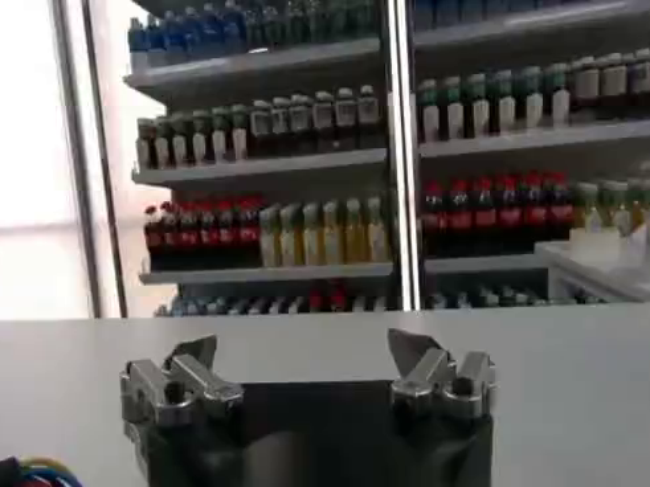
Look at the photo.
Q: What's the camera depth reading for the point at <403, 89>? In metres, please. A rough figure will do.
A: 1.2m
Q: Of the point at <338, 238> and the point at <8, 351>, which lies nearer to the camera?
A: the point at <8, 351>
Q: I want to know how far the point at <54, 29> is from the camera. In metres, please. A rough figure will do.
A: 2.1m
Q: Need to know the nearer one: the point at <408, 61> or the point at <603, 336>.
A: the point at <603, 336>
